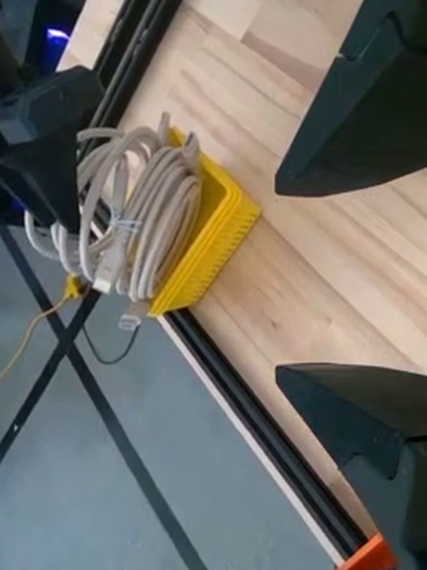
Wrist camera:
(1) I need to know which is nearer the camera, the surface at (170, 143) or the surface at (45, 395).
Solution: The surface at (170, 143)
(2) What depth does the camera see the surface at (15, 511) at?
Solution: 2.41 metres
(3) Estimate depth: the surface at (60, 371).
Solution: 2.25 metres
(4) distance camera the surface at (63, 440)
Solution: 2.19 metres
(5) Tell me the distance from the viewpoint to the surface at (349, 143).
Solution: 0.08 metres
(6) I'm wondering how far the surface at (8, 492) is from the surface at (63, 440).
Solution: 0.56 metres
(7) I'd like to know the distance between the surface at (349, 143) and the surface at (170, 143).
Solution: 0.44 metres
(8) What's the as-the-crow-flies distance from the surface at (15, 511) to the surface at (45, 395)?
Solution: 0.63 metres
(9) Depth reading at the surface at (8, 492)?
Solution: 2.46 metres
